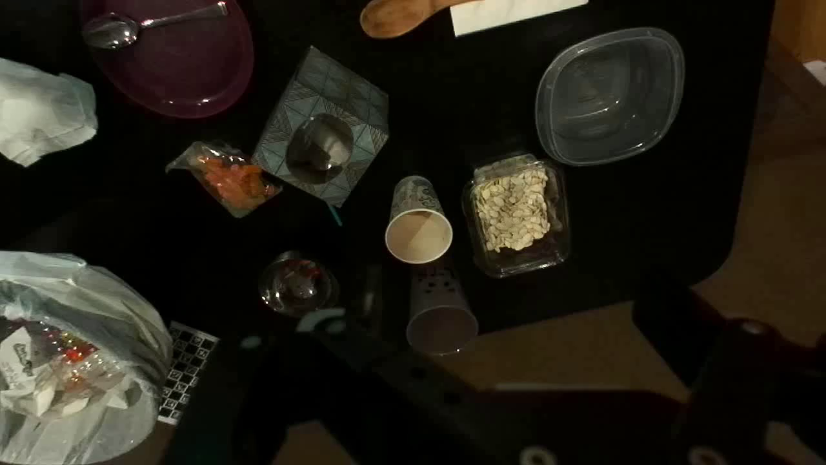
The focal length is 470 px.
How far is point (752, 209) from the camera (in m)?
0.782
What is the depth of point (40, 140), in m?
0.607
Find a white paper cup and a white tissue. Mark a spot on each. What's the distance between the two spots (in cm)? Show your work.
White paper cup: pixel (420, 230), depth ≈ 63.9 cm
White tissue: pixel (47, 101), depth ≈ 58.2 cm
Offset in the image plane ≈ 48.4 cm
Depth offset = 63.9 − 58.2 = 5.7 cm
Total distance = √(offset in the image plane² + depth offset²) = √(48.4² + 5.7²) = 48.7 cm
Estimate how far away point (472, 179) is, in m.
0.701
